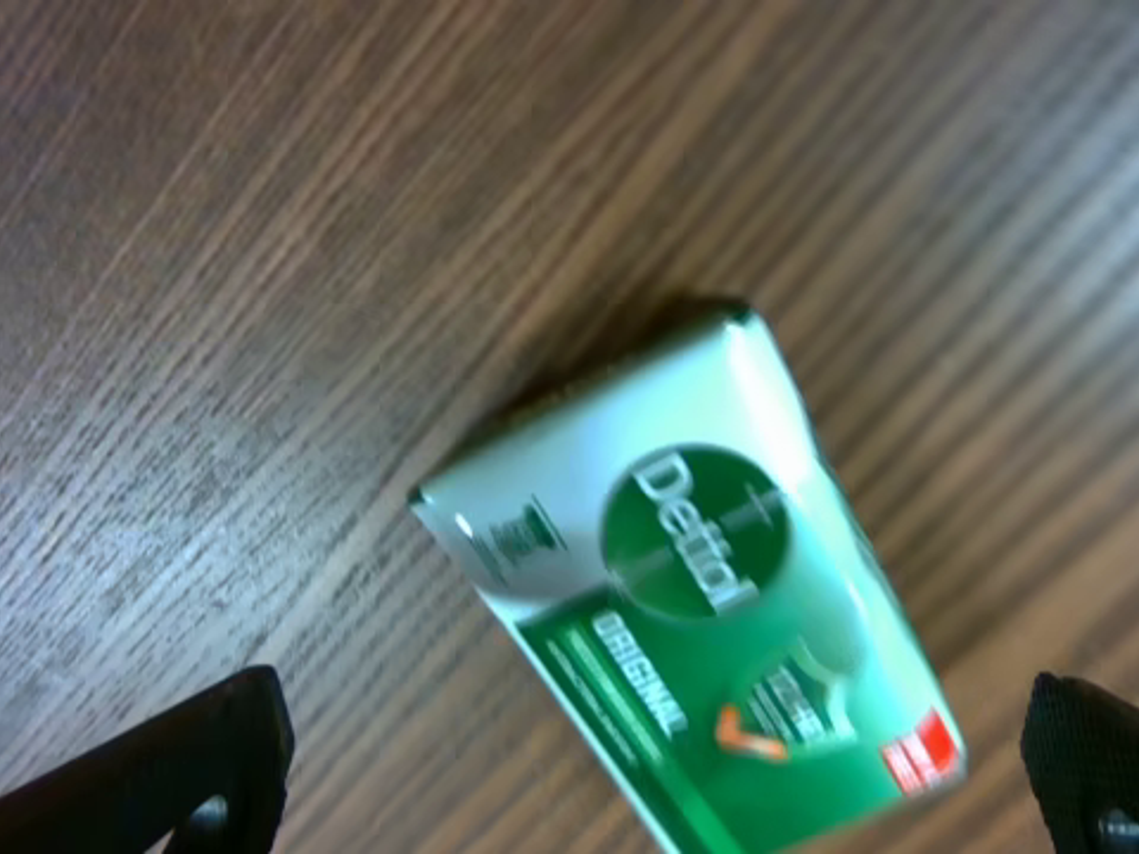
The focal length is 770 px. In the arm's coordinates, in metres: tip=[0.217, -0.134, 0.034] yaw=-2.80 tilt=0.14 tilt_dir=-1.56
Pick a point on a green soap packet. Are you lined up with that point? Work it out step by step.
Green soap packet: at (644, 523)
Going straight down, the gripper lands at: (669, 613)
Gap right in the picture ≈ -0.003 m
Gap up in the picture ≈ 0.015 m
Picture right, in the arm's axes = (cos(yaw), sin(yaw)) = (cos(-2.80), sin(-2.80)) = (-0.942, -0.335)
Picture up, in the arm's axes = (-sin(yaw), cos(yaw)) = (0.335, -0.942)
Move = gap right * picture right + gap up * picture up = -0.003 * (-0.942, -0.335) + 0.015 * (0.335, -0.942) = (0.008, -0.013) m
Goal = tip + move = (0.217, -0.134) + (0.008, -0.013) = (0.225, -0.147) m
Distance to move = sqrt(0.008^2 + (-0.013)^2) = 0.015 m
Lined up (within 0.02 m)? 0.015 < 0.02, so yes
